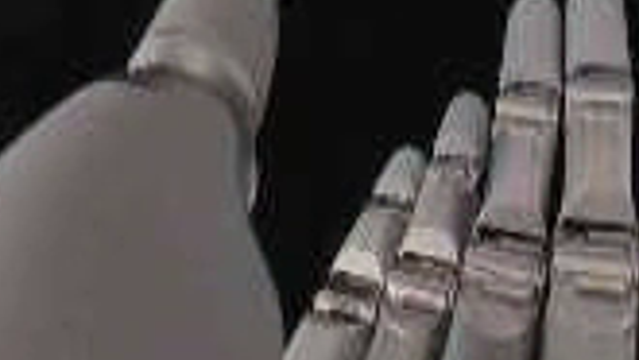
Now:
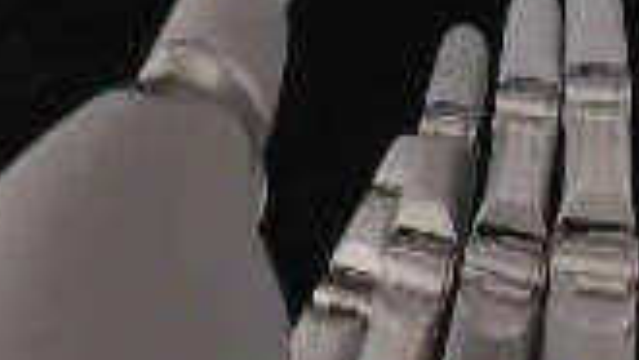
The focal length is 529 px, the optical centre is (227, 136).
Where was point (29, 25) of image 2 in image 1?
out of view
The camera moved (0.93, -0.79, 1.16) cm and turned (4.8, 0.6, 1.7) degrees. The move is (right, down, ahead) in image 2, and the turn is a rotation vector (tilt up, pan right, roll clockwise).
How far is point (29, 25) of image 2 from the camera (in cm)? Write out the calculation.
Same point in image 1: out of view, so can't triangulate
Estimated depth ≈ 84.1 cm
